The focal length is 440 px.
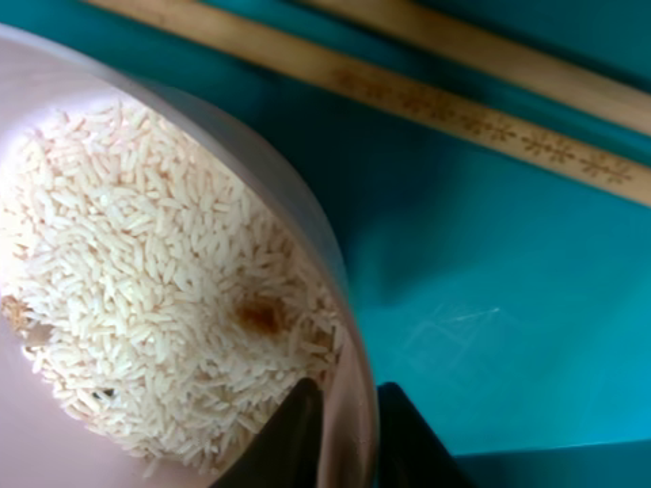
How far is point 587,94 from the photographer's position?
85mm

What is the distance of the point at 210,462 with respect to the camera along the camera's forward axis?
0.120m

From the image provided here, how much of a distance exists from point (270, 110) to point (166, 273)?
0.151 ft

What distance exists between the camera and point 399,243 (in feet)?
0.354

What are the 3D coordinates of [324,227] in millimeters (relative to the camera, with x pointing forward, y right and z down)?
(101, 0, -4)

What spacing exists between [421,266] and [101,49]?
3.55 inches

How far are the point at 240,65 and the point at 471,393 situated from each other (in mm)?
104

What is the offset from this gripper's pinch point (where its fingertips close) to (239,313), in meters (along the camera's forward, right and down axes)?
(0.013, -0.025, -0.017)

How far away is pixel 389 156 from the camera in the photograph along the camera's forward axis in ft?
0.328

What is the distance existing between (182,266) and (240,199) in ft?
0.076

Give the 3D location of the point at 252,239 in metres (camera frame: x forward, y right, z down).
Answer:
(0.101, -0.016, -0.001)

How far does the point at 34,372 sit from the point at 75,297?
2.8cm

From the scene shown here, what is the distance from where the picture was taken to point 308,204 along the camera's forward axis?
0.320 feet

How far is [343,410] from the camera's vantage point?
0.301 ft

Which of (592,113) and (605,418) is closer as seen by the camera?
(592,113)

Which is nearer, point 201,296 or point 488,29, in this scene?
point 488,29

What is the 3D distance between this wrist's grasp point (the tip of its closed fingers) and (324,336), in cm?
1.6

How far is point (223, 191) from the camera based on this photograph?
99 mm

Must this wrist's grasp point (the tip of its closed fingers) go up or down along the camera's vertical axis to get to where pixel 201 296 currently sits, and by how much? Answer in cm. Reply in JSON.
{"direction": "up", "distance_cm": 2.1}

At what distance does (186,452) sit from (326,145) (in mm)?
90

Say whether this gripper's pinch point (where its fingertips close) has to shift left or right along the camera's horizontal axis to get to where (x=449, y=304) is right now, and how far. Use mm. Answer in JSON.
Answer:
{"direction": "right", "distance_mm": 28}

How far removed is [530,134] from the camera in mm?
89

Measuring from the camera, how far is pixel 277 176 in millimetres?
93

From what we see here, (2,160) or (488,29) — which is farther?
(2,160)

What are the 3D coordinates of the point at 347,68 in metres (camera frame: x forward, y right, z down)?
(0.093, 0.005, -0.037)
